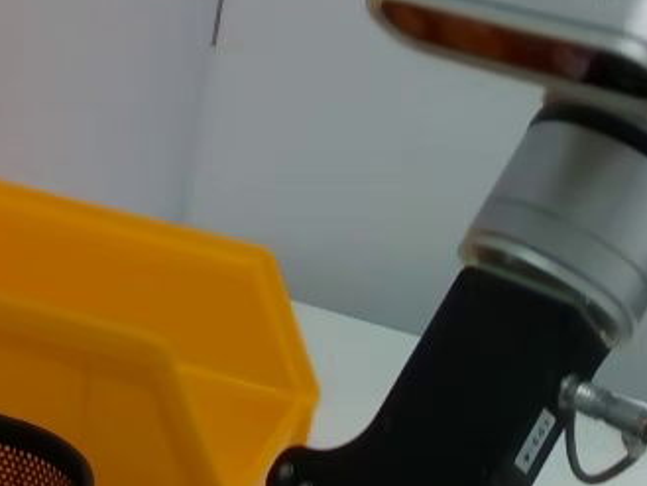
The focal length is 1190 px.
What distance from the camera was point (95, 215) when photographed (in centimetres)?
53.8

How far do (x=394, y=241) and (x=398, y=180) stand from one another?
0.046 meters

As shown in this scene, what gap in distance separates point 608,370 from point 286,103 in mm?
318

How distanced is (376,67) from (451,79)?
0.181 feet

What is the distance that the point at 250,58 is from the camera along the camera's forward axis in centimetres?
89.5

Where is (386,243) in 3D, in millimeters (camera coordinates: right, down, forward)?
(48, 0, 907)

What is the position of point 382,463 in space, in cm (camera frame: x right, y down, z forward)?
(1.6, 6.0, 32.0)

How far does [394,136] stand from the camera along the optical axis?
0.890 meters

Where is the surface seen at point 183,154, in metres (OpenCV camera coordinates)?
(-0.103, -0.065, 0.903)

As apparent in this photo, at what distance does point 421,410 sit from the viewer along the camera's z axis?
321 millimetres

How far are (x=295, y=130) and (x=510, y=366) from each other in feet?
1.964

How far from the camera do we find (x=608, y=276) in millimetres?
318

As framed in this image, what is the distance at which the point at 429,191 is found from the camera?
89.4 cm

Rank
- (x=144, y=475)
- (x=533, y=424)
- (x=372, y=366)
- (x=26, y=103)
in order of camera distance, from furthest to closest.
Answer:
(x=372, y=366) → (x=26, y=103) → (x=144, y=475) → (x=533, y=424)

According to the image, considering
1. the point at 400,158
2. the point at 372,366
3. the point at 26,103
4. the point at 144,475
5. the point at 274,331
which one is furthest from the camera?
the point at 400,158

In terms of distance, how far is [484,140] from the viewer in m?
0.881

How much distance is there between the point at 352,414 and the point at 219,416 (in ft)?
0.547

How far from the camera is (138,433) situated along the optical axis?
41.0 centimetres

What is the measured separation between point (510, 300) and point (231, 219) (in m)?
0.611

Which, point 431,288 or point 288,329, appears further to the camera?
point 431,288

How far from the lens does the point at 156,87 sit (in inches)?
32.62

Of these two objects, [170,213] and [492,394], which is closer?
[492,394]

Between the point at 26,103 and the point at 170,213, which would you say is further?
the point at 170,213
